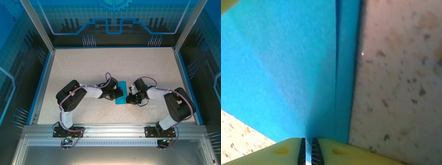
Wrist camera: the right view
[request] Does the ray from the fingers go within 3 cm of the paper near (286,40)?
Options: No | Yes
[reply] No
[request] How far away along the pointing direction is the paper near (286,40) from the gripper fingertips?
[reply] 6 mm.
